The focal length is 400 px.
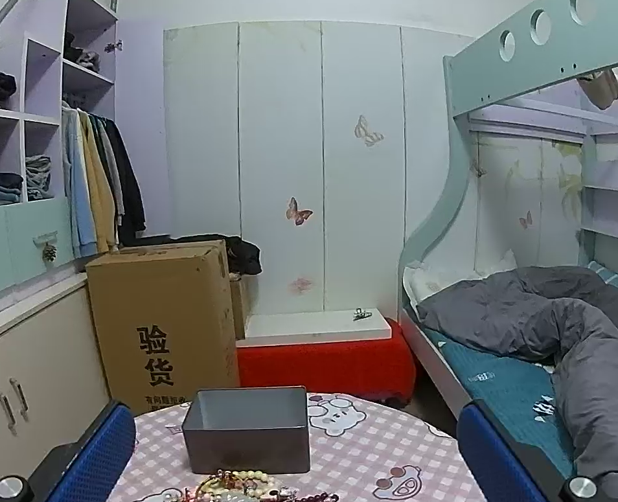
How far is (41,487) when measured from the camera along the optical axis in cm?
6.0

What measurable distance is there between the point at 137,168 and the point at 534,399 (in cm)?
183.0

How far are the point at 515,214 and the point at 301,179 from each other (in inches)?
45.07

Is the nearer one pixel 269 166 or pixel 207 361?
pixel 207 361

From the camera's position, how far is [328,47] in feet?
5.83

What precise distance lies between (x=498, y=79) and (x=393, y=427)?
1.36 m

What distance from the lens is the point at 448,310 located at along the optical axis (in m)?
1.55

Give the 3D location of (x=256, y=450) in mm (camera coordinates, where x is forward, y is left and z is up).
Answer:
(403, 58, -221)

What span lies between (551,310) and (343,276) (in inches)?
41.20

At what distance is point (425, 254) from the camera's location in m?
1.94

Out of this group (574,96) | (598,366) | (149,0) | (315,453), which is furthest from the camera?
(574,96)

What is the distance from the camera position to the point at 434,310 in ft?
5.22

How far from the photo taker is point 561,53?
898mm

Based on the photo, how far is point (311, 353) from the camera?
162.3 centimetres

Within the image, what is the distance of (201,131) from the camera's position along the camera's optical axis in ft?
5.93

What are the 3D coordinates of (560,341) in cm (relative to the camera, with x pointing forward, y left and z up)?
(109.6, -82.2, -27.1)

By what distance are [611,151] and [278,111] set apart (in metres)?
1.81

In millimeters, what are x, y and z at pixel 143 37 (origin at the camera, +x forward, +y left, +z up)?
(1632, 784, 1058)

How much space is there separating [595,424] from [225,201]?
67.06 inches

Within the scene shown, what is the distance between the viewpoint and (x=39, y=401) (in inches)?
33.77

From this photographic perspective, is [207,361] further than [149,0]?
No

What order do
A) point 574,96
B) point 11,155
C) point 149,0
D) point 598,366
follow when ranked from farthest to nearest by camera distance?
point 574,96
point 149,0
point 11,155
point 598,366

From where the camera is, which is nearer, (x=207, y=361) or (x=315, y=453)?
(x=315, y=453)
